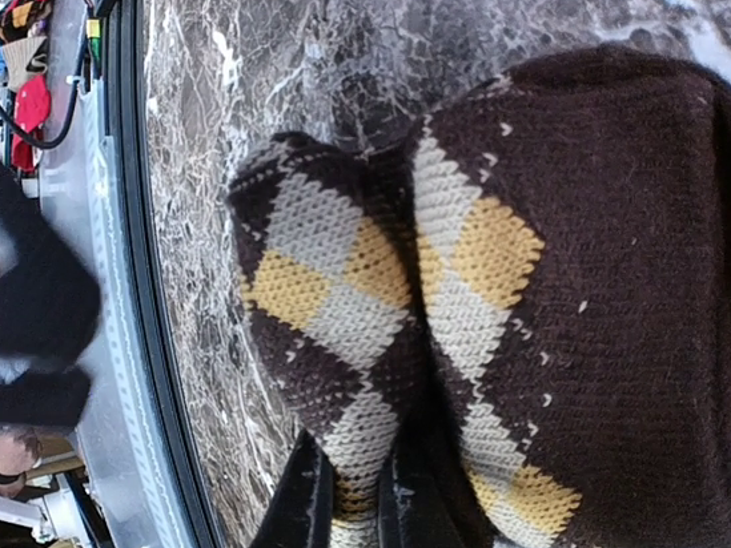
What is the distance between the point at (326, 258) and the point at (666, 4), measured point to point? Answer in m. I get 0.068 metres.
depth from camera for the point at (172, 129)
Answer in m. The point at (172, 129) sits about 0.176 metres away.
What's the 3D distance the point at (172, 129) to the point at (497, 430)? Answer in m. Around 0.173 metres, point to point.
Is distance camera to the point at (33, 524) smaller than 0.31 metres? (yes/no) No
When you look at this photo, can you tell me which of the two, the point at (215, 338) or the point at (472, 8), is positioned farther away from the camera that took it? the point at (215, 338)
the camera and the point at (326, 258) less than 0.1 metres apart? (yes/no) Yes
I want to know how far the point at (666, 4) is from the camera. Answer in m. 0.052 metres, roughly.
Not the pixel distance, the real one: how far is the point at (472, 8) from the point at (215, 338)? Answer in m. Estimated: 0.140 metres.
